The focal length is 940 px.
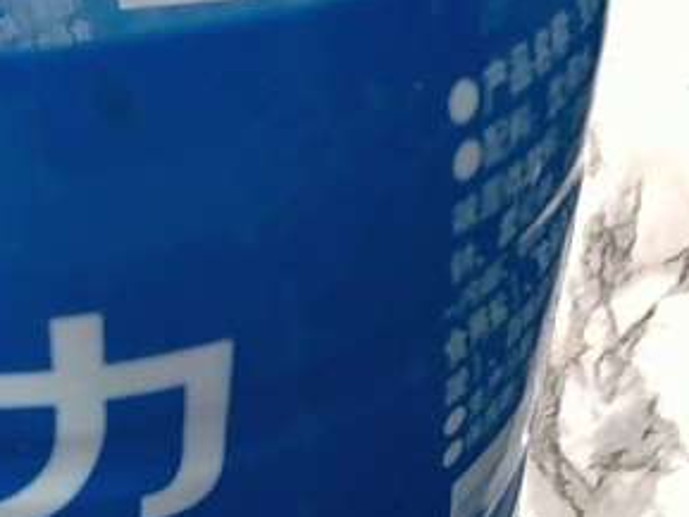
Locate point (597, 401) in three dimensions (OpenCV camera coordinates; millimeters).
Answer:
(70, 40, 257)

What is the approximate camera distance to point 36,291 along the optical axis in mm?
47

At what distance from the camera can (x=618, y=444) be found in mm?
249

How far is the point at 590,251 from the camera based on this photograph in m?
0.28

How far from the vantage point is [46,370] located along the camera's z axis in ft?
0.16

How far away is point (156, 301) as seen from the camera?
49 mm

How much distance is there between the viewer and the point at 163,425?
52 millimetres

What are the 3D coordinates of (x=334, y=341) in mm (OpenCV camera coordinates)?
(-1, 5, 55)

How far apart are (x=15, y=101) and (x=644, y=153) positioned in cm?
28.0

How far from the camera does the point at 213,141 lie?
0.05 metres

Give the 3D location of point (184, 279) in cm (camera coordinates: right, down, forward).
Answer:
(-0.8, 0.1, 4.9)

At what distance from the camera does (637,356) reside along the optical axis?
26.3 cm

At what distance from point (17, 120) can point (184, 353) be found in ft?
0.05

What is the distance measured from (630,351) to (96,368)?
0.24 m

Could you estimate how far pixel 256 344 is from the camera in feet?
0.17

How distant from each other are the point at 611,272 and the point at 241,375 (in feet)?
0.79
